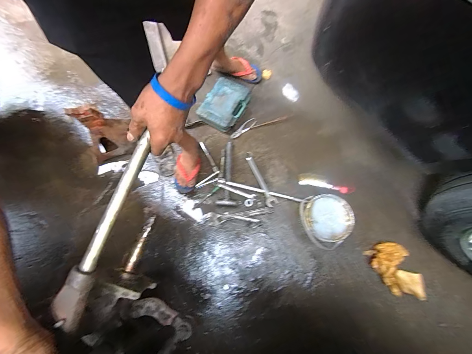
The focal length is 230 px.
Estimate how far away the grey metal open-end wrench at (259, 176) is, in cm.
103.8
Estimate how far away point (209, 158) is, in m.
1.070
